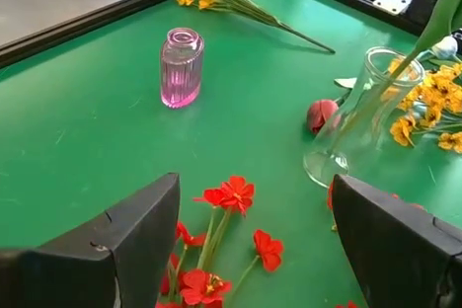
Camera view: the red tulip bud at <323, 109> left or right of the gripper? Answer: Right.
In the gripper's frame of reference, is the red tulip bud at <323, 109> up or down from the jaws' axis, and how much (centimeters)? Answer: Down by 4.7 cm.
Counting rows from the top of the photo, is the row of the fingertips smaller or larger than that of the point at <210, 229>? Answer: Smaller.
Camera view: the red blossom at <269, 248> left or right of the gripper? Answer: Right.
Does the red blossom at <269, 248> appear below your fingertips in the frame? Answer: Yes.
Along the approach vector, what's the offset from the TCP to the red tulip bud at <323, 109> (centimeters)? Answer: 27.4 cm.
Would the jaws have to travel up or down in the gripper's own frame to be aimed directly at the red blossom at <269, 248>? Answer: Down.
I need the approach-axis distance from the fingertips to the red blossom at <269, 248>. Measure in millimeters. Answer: 126 mm.
